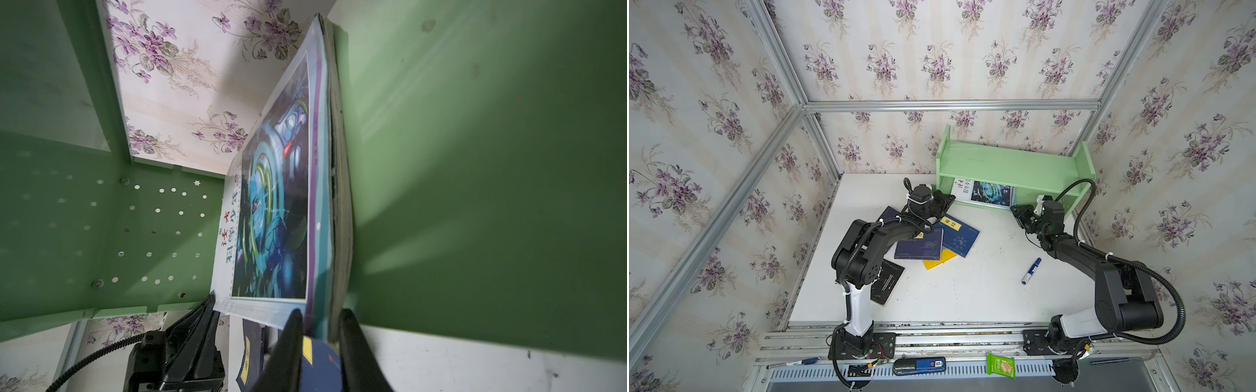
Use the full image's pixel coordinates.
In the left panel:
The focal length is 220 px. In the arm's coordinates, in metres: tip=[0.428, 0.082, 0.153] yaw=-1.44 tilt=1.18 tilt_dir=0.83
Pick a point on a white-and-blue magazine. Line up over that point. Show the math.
White-and-blue magazine: at (277, 210)
Spot straight below the gripper: (322, 319)
Error right in the picture ≈ -0.058 m
Error up in the picture ≈ 0.059 m
Picture right, in the arm's axes = (cos(yaw), sin(yaw)) = (cos(-1.44), sin(-1.44)) = (0.130, -0.991)
Picture up, in the arm's axes = (-sin(yaw), cos(yaw)) = (0.991, 0.130)
Move = error right * picture right + error up * picture up = -0.058 * (0.130, -0.991) + 0.059 * (0.991, 0.130) = (0.051, 0.065) m
Goal = tip + move = (0.428, 0.082) + (0.051, 0.065) = (0.479, 0.147) m
Length of the move = sqrt(0.051^2 + 0.065^2) = 0.083 m
Lined up to begin with (within 0.02 m)? 0.083 >= 0.02, so no
